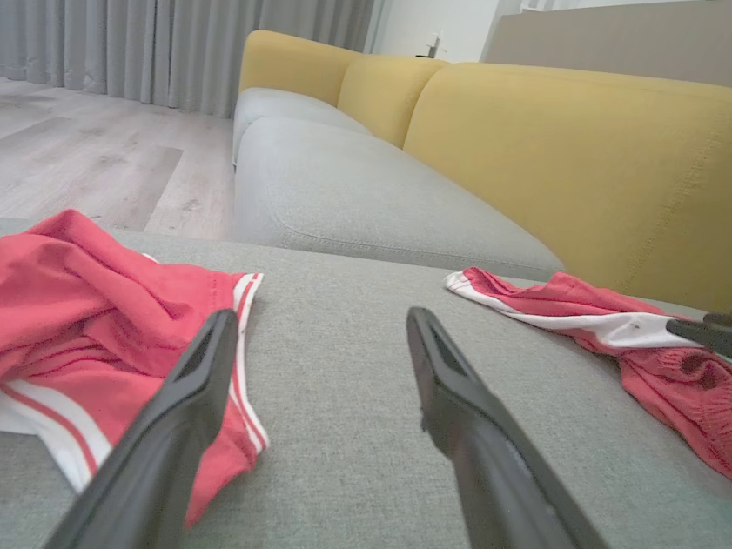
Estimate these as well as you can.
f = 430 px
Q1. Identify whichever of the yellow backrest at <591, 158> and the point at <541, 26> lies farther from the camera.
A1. point at <541, 26>

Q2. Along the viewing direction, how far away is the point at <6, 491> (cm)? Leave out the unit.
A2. 14.7

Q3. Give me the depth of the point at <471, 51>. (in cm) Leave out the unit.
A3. 191.2

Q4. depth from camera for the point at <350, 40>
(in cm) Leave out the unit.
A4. 344.5

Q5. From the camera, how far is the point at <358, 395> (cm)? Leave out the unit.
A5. 24.7

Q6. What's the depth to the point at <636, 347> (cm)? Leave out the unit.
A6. 32.3

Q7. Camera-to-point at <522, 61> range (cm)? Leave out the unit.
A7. 160.2

